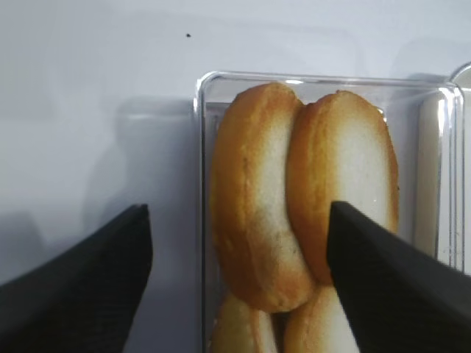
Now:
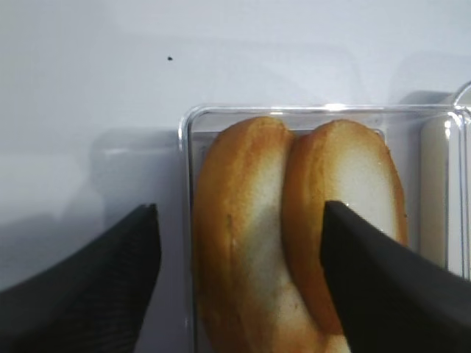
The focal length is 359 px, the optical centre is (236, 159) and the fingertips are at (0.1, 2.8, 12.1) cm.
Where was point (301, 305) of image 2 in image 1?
[298, 252]
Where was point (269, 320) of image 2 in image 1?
[272, 255]
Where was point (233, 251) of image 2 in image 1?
[246, 190]
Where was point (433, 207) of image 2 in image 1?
[426, 181]
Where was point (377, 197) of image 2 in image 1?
[373, 166]
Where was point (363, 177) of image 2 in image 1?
[362, 145]
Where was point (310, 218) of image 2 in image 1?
[313, 173]
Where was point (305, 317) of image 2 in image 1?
[301, 263]
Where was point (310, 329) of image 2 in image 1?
[305, 275]
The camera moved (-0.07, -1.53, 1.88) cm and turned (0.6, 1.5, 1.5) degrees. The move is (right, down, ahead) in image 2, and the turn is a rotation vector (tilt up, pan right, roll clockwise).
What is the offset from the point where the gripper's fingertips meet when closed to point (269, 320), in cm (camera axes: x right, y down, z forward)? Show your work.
Match in image 1: (272, 255)
Lens distortion: small
Corrected for the turn = (272, 255) rotated by (-0.6, -1.5, -1.5) degrees = (265, 258)
Parallax in y = 258 − 320 = -62 px
Pixels from centre = 258 − 159 = 99 px
Depth = (focal length × move down − pixels from centre × move ahead) / parallax = (359 × (-1.53) − 99 × 1.88) / (-62) = (-549.27 − 186.12) / (-62) = -735.39 / (-62) = 11.9 cm
Right of the camera = (x − centre x) × depth / focal length = (269 − 236) × 11.9 / 359 = 1.1 cm
Down from the camera = (y − centre y) × depth / focal length = (320 − 159) × 11.9 / 359 = 5.3 cm
Offset = (right, down, depth) − fingertips = (1.1, 5.3, 11.9) − (0.1, 2.8, 12.1) = (1.0, 2.5, -0.2) cm
Between the fingers? no
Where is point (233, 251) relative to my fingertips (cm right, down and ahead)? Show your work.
Match in image 1: (246, 190)
Lens distortion: small
Corrected for the turn = (246, 190) rotated by (-0.6, -1.5, -1.5) degrees = (237, 194)
Parallax in y = 194 − 251 = -57 px
Pixels from centre = 194 − 159 = 35 px
Depth = (focal length × move down − pixels from centre × move ahead) / parallax = (359 × (-1.53) − 35 × 1.88) / (-57) = (-549.27 − 65.8) / (-57) = -615.07 / (-57) = 10.8 cm
Right of the camera = (x − centre x) × depth / focal length = (233 − 236) × 10.8 / 359 = -0.1 cm
Down from the camera = (y − centre y) × depth / focal length = (251 − 159) × 10.8 / 359 = 2.8 cm
Offset = (right, down, depth) − fingertips = (-0.1, 2.8, 10.8) − (0.1, 2.8, 12.1) = (-0.2, 0.0, -1.3) cm
Between the fingers? yes
